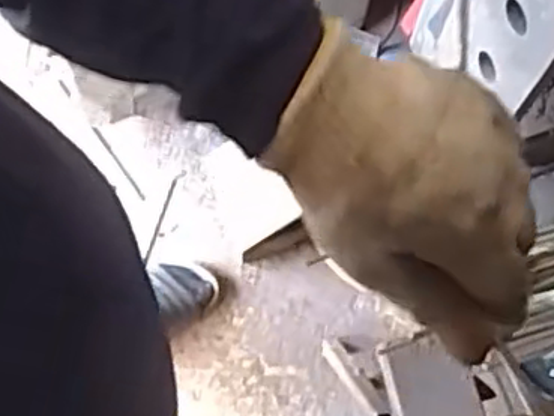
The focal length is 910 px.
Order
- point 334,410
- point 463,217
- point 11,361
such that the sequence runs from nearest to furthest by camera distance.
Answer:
1. point 463,217
2. point 11,361
3. point 334,410

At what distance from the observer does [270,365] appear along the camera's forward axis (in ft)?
4.38

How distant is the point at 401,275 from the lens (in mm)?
385

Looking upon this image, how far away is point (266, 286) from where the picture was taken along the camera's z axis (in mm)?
1370

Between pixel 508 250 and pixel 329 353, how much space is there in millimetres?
993

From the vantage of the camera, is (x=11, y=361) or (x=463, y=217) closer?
(x=463, y=217)

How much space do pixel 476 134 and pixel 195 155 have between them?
1084 millimetres

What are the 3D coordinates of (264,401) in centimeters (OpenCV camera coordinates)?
(-1.6, 27.6, 132.2)

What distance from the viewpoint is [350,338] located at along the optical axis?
1345 mm

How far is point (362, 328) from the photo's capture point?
4.431ft

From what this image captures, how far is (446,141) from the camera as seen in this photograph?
0.37 meters

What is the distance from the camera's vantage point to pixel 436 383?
3.648 feet

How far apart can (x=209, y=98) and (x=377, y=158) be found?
0.253ft

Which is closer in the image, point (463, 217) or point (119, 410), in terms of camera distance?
point (463, 217)

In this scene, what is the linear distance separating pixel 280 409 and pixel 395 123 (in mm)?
1004

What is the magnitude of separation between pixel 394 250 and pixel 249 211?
1040 mm

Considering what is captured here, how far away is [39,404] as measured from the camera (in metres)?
0.41

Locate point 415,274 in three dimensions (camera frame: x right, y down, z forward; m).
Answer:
(0.059, 0.028, 0.384)

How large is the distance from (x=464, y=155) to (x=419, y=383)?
2.609 feet

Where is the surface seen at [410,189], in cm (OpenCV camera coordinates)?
(5.4, -0.7, 36.3)

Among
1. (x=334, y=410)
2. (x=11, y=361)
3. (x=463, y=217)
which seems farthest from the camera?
(x=334, y=410)

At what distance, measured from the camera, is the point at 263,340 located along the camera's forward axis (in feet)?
4.42
